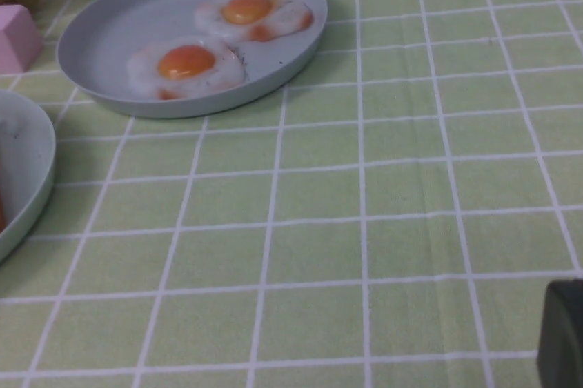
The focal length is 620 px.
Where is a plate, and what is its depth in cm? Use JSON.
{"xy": [141, 14], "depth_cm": 49.1}
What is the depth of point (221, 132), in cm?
37.9
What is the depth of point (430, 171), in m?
0.338
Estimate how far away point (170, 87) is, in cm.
40.6
